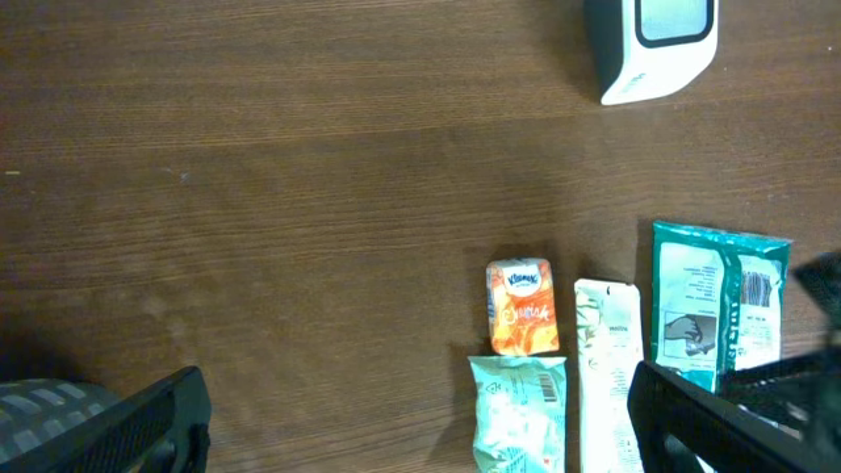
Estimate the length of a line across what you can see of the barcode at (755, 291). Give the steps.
True size ≈ 3.1 cm
Opposite edges: (754, 306), (758, 273)
Size in pixels = √((758 − 754)² + (306 − 273)²) = 33 px
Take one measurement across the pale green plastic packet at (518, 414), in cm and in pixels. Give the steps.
True size ≈ 7.0 cm
Opposite edges: (476, 414), (564, 414)
Size in pixels = 564 − 476 = 88 px
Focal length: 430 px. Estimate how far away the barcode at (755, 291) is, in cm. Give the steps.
Distance from the camera = focal length × true size ÷ size in pixels = 430 × 3.1 ÷ 33 = 40.4 cm
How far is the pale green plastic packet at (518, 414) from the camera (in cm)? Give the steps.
Distance from the camera = focal length × true size ÷ size in pixels = 430 × 7.0 ÷ 88 = 34.2 cm
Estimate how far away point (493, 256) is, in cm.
38.1
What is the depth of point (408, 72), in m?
0.389
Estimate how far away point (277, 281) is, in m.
0.354
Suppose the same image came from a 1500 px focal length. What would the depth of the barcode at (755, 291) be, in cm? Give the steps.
Distance from the camera = focal length × true size ÷ size in pixels = 1500 × 3.1 ÷ 33 = 140.9 cm
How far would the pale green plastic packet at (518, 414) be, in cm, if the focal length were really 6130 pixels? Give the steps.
Distance from the camera = focal length × true size ÷ size in pixels = 6130 × 7.0 ÷ 88 = 487.6 cm
